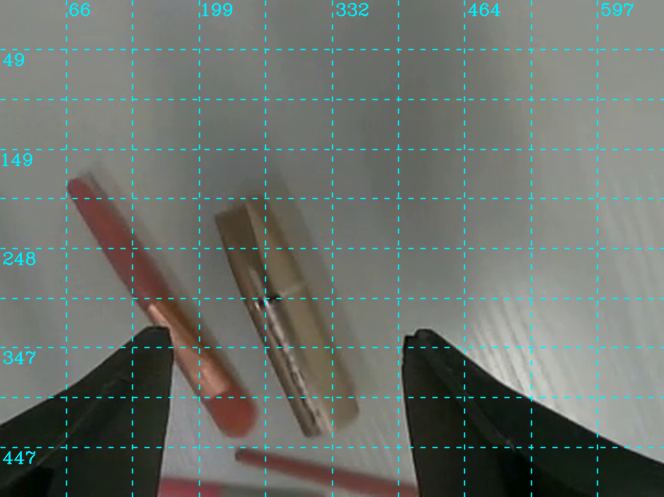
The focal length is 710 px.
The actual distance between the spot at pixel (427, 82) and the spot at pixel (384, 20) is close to 24 millimeters.
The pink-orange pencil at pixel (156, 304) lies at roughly 243 millimeters from the camera.
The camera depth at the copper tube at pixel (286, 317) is 233 millimeters.
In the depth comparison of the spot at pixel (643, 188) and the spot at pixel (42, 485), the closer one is the spot at pixel (42, 485).
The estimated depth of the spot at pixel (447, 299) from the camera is 239 millimeters.
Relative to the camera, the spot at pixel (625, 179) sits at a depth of 228 millimeters.
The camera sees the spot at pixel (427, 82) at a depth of 231 millimeters.
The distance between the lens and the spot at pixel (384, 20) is 230 millimeters.
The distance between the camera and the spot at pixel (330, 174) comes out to 239 millimeters.
